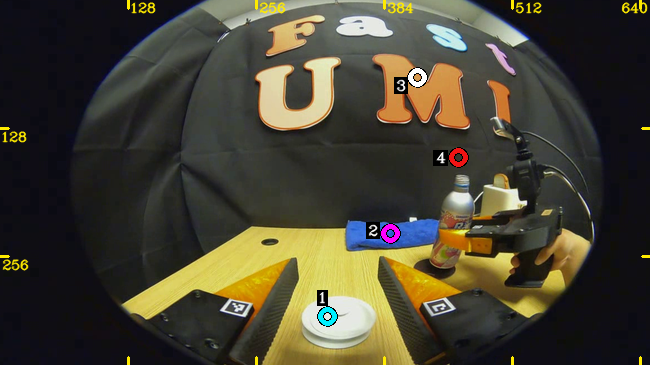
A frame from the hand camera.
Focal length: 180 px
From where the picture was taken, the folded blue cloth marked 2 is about 45 centimetres away.
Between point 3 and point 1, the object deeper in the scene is point 3.
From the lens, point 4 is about 49 centimetres away.
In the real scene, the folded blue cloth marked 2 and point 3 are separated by 58 centimetres, point to point.
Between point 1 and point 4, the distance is 64 centimetres.
